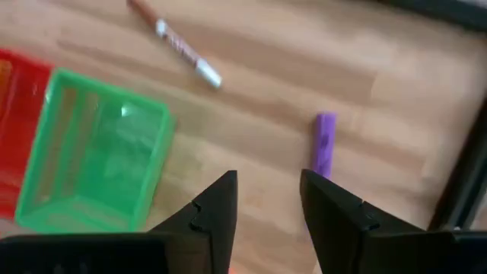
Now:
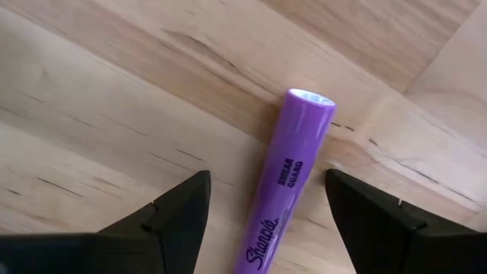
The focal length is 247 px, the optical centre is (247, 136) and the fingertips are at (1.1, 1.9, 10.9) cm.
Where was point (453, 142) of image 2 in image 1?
[395, 122]
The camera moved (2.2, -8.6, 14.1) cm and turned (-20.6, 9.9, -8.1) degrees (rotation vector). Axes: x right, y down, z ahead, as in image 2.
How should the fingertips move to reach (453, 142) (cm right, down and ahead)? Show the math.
In image 1: (395, 122)
Lens distortion: small
Without the rotation = (395, 122) rotated by (20.6, -9.9, 8.1) degrees = (357, 51)
Disparity in x = 357 - 453 = -96 px
Pixels from centre = 357 - 247 = 110 px
Depth = (focal length * move right - pixels from centre * move ahead) / disparity = (247 * 2.2 - 110 * 14.1) / (-96) = (543.4 - 1551) / (-96) = -1007.6 / (-96) = 10.5 cm
Right of the camera = (x - centre x) * depth / focal length = (453 - 247) * 10.5 / 247 = 8.8 cm
Down from the camera = (y - centre y) * depth / focal length = (142 - 136) * 10.5 / 247 = 0.3 cm
Offset = (right, down, depth) - fingertips = (8.8, 0.3, 10.5) - (1.1, 1.9, 10.9) = (7.7, -1.6, -0.4) cm
Is that point where the fingertips would close? no
